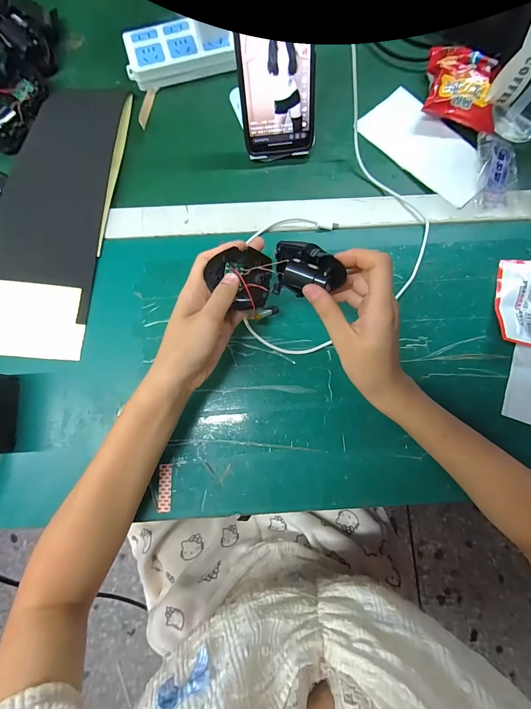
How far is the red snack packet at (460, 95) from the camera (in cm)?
40.0
